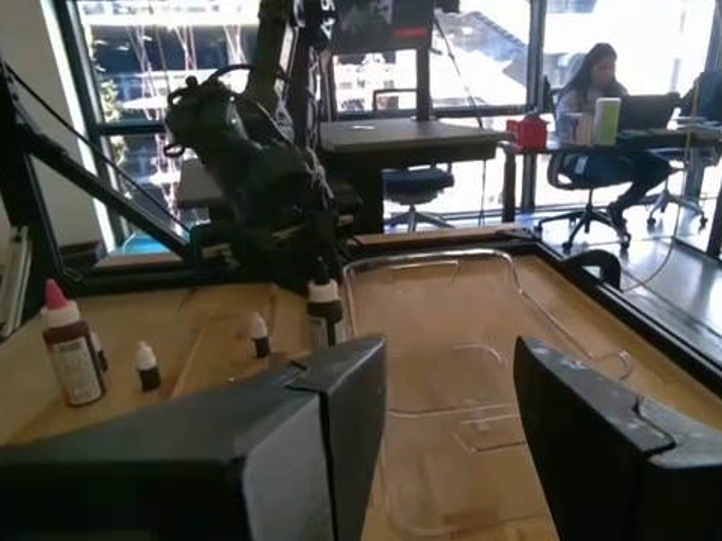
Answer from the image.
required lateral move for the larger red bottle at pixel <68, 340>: left
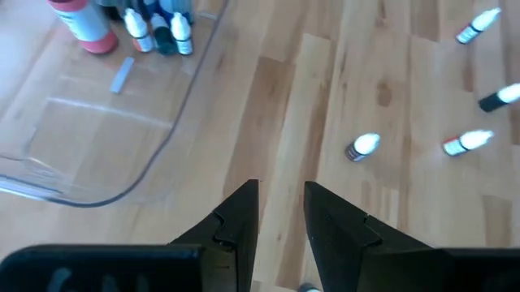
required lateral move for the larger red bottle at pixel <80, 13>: left
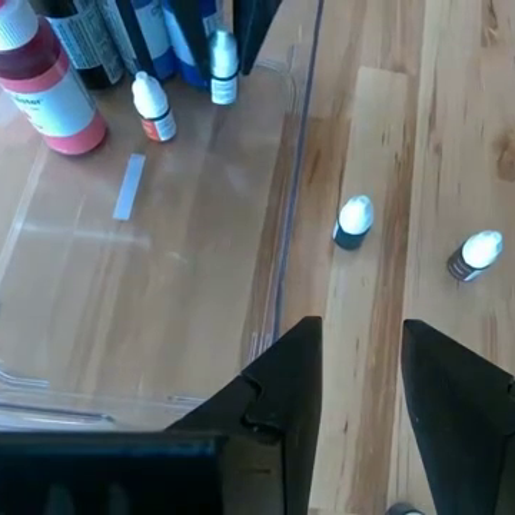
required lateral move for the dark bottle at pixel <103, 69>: left
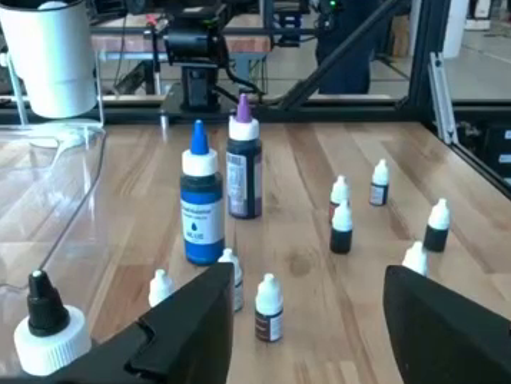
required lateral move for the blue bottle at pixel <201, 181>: left
